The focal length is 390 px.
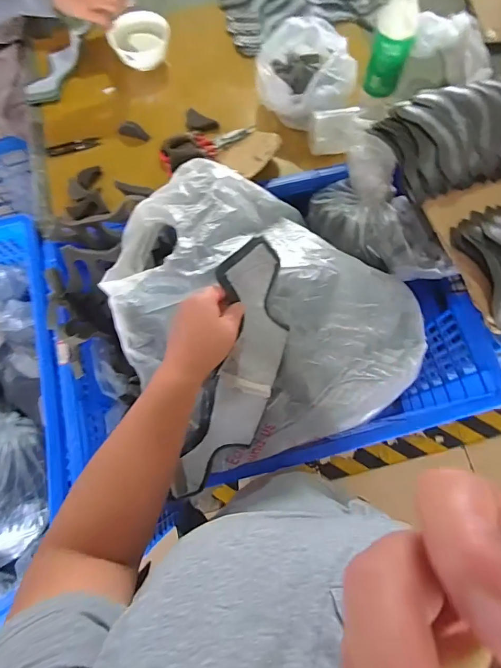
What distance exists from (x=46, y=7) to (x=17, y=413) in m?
0.758

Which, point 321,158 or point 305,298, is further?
point 321,158

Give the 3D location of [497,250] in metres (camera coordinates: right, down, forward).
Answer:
(0.320, -0.109, 0.502)

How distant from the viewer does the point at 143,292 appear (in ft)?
1.655

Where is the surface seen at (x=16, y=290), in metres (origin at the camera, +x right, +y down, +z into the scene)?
(-0.492, -0.092, 0.813)

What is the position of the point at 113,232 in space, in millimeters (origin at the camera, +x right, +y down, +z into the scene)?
(-235, -174, 665)

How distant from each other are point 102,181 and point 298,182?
0.361 m

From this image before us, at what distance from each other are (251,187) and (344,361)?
0.292 m

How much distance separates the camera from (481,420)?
4.265 feet

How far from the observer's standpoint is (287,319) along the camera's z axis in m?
0.495

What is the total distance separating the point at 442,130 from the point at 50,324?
0.652m

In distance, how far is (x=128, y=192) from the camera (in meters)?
0.678

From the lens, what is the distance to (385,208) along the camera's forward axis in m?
0.612

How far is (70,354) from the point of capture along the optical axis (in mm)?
620

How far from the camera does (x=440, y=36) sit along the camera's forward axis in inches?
28.68

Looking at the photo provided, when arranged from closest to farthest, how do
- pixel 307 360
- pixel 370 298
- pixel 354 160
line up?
pixel 307 360, pixel 370 298, pixel 354 160

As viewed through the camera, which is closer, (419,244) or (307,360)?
(307,360)

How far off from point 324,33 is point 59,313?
0.682 metres

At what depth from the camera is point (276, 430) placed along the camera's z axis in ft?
1.656

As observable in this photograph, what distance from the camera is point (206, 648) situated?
216 millimetres

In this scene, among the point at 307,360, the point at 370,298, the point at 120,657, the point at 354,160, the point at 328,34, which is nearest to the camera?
the point at 120,657

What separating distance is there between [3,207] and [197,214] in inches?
36.96

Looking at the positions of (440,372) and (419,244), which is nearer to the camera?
(419,244)
